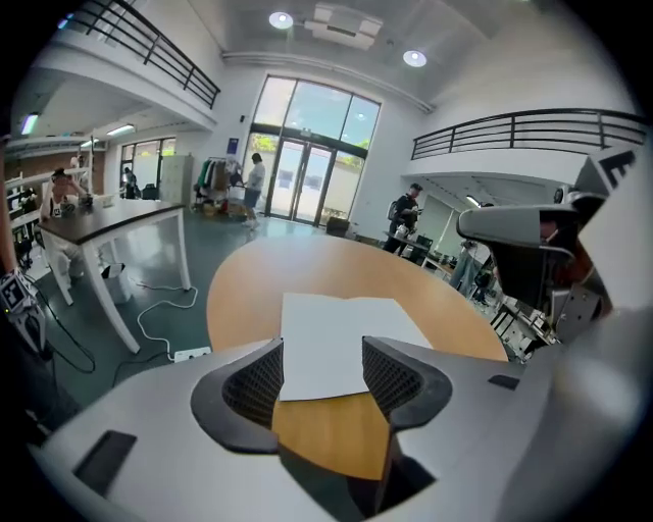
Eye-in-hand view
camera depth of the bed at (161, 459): Bed not found.
white sheet in view: True.
